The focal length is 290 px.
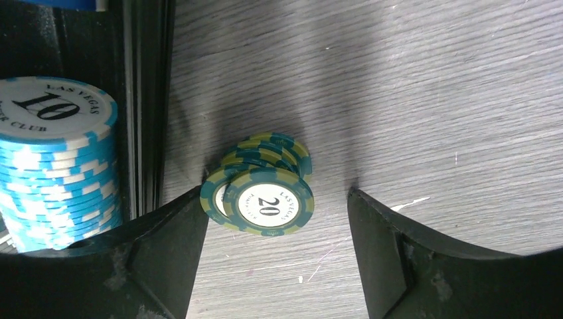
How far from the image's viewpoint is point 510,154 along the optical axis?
0.13m

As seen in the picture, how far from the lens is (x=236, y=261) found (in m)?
0.19

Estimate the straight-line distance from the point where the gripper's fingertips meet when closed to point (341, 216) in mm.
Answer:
40

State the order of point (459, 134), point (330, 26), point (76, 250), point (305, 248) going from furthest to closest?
1. point (305, 248)
2. point (459, 134)
3. point (330, 26)
4. point (76, 250)

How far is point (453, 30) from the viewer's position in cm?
10.2

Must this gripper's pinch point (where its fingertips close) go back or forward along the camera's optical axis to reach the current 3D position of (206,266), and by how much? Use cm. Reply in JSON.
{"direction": "forward", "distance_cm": 4.4}

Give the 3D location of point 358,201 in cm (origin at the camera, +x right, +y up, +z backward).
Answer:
(3.3, -1.8, -12.8)

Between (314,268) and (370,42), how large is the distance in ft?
0.47

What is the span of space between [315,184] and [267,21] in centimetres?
7.9

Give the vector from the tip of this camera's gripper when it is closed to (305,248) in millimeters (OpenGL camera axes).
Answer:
(17, -38, -29)

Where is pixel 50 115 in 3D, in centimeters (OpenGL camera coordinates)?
(-7.3, 1.4, -8.9)

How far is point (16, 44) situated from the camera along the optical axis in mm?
94

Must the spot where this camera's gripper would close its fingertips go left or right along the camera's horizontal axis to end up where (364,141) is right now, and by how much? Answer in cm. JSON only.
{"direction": "right", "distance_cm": 4.0}

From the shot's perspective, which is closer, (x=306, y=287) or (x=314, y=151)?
(x=314, y=151)

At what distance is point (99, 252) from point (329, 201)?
0.369 ft

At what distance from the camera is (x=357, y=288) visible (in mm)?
204

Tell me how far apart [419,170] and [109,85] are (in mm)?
139

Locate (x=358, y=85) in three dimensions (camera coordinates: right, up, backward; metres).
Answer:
(0.030, 0.030, -0.115)

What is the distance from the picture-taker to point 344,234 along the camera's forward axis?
0.558ft

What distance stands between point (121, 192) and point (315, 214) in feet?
0.32

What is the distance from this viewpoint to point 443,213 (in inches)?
6.18

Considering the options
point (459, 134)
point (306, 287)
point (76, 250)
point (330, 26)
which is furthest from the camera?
point (306, 287)

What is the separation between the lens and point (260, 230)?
129 mm

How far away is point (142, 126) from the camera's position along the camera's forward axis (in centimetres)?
9.8

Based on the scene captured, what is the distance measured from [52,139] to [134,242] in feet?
0.13

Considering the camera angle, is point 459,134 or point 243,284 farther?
point 243,284

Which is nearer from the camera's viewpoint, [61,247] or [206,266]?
[61,247]
